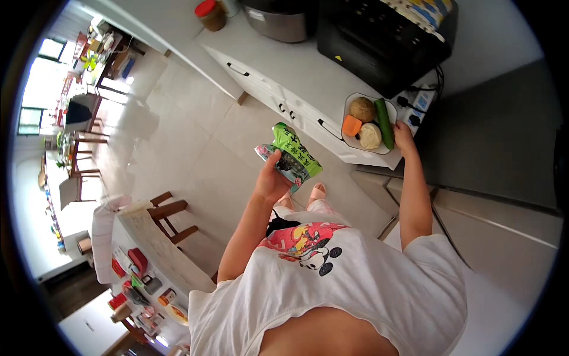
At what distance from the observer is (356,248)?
0.242 metres

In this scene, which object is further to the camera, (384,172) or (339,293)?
(384,172)

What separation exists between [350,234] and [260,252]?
150 millimetres

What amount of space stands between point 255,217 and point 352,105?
38.4 cm

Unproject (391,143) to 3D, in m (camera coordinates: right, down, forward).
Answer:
(0.277, -0.073, 0.446)

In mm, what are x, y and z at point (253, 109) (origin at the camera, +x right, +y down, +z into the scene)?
(-284, -468, 1327)

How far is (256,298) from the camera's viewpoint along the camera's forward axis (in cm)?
18.5

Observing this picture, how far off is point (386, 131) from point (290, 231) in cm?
36.0

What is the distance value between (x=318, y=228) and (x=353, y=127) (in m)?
0.292

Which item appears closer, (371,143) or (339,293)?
(339,293)

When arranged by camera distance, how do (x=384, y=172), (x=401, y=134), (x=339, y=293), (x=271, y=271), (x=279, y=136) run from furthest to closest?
1. (x=384, y=172)
2. (x=401, y=134)
3. (x=279, y=136)
4. (x=271, y=271)
5. (x=339, y=293)

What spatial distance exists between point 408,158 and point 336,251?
29.5 cm

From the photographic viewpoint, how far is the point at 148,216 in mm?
894

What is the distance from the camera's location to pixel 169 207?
1154mm

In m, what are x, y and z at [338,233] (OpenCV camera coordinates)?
(0.082, 0.107, 0.295)

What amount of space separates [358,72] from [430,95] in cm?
27.7

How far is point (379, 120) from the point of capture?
456 millimetres

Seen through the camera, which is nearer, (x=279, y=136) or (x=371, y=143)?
(x=279, y=136)

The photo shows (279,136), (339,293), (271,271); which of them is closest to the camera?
(339,293)

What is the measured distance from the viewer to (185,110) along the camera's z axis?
133.3 cm

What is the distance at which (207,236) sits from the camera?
4.606 feet

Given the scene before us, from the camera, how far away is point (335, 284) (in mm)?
193

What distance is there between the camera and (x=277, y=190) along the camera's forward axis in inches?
15.64
